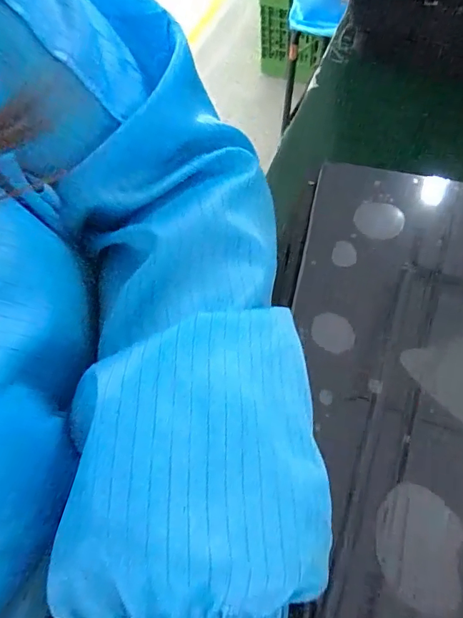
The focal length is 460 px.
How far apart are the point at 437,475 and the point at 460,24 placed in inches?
12.53

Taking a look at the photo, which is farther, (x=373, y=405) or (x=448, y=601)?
(x=373, y=405)

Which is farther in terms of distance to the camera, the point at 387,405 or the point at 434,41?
the point at 434,41

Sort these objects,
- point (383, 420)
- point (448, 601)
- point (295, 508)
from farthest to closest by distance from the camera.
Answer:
point (383, 420) > point (448, 601) > point (295, 508)

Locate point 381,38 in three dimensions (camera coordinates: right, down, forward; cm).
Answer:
(12.4, -22.3, 34.4)

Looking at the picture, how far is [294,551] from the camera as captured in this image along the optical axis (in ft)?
0.466

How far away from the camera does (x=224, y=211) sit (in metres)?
0.202

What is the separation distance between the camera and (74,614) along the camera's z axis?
15.2 centimetres

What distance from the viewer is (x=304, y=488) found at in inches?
6.08

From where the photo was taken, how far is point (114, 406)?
0.157m

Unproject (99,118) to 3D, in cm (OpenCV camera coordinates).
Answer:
(-5.3, -7.9, 18.6)

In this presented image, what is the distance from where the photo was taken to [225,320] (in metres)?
0.170

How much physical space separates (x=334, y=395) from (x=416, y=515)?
5.8 centimetres

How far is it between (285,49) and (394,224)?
4.247 ft

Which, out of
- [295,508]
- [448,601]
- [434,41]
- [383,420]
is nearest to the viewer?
[295,508]

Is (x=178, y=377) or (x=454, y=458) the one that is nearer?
(x=178, y=377)

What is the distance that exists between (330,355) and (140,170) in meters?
0.124

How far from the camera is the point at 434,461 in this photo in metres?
0.204

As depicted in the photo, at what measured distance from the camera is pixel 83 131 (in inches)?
7.27

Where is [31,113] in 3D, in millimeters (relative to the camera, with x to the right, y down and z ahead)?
(-73, -73, 171)

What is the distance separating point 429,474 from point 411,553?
31mm

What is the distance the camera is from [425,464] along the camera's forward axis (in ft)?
0.671
